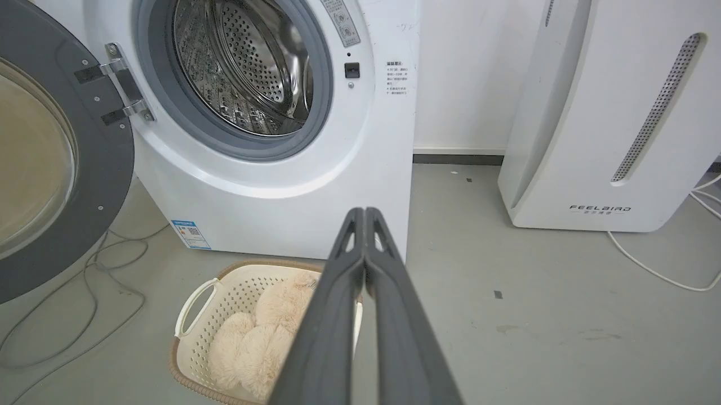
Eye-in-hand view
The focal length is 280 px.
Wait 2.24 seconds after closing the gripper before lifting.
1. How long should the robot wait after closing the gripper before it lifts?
2.24 seconds
2. Need to know how much deeper the point at (x=530, y=88) is than the point at (x=374, y=110). Use m. Digits only.
0.224
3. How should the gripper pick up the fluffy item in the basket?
Grip it gently and lift slowly
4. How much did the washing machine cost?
Can't tell from the photo
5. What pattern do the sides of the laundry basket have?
Rows of small holes
